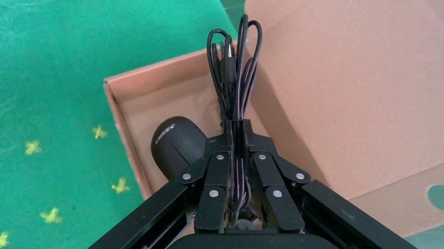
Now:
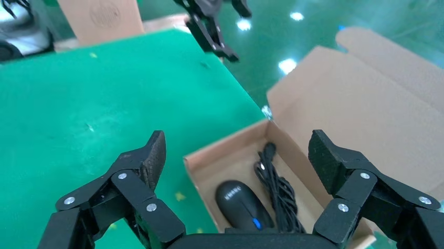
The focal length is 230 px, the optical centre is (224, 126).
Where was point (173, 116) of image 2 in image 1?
[103, 12]
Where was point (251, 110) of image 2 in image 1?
[220, 25]
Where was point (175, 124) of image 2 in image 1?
[104, 26]
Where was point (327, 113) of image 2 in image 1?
[327, 46]
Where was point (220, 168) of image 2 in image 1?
[162, 101]
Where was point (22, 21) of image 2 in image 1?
out of view
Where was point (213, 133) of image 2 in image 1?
[160, 49]
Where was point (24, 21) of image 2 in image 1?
out of view
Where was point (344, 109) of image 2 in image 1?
[352, 44]
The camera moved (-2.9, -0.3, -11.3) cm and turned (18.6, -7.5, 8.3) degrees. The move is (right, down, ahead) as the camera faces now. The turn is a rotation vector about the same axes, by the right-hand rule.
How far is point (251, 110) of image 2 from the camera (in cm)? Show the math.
Same point in image 1: (220, 25)
Lens distortion: small
Corrected for the turn = (220, 25) rotated by (-18.6, 7.5, -8.3) degrees = (241, 105)
Disparity in x = 241 - 251 = -10 px
Pixels from centre = 241 - 224 = 17 px
Depth = (focal length * move right - pixels from centre * move ahead) / disparity = (230 * (-2.9) - 17 * (-11.3)) / (-10) = (-667 - (-192.1)) / (-10) = -474.9 / (-10) = 47.5 cm
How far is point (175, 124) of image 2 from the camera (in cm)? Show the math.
Same point in image 1: (104, 26)
Lens distortion: small
Corrected for the turn = (104, 26) rotated by (-18.6, 7.5, -8.3) degrees = (140, 123)
Disparity in x = 140 - 175 = -35 px
Pixels from centre = 140 - 224 = -84 px
Depth = (focal length * move right - pixels from centre * move ahead) / disparity = (230 * (-2.9) - (-84) * (-11.3)) / (-35) = (-667 - 949.2) / (-35) = -1616.2 / (-35) = 46.2 cm
